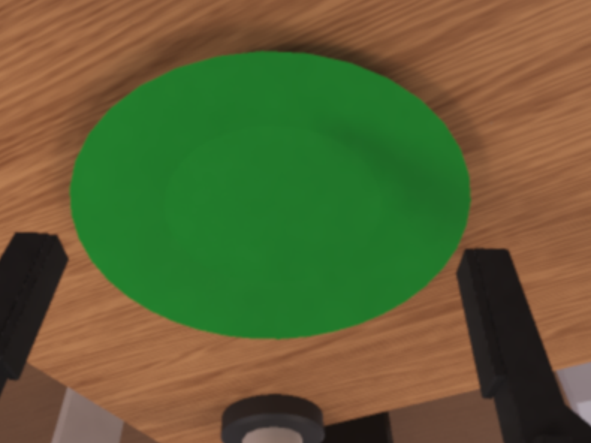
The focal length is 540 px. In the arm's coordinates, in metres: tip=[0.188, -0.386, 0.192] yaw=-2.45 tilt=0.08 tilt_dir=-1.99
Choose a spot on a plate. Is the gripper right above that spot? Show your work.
Plate: pixel (270, 195)
Going straight down, the gripper lands at: (263, 64)
Offset right in the picture ≈ 0.001 m
Offset up in the picture ≈ -0.082 m
Picture right, in the arm's axes = (cos(yaw), sin(yaw)) = (cos(-2.45), sin(-2.45)) = (-0.770, -0.638)
Picture up, in the arm's axes = (-sin(yaw), cos(yaw)) = (0.638, -0.770)
Move = offset right × picture right + offset up × picture up = 0.001 × (-0.770, -0.638) + (-0.082) × (0.638, -0.770) = (-0.053, 0.063) m
Goal = tip + move = (0.188, -0.386) + (-0.053, 0.063) = (0.135, -0.323) m
Length of the move = √((-0.053)² + 0.063²) = 0.082 m
Lined up (within 0.02 m)? 0.082 ≥ 0.02, so no
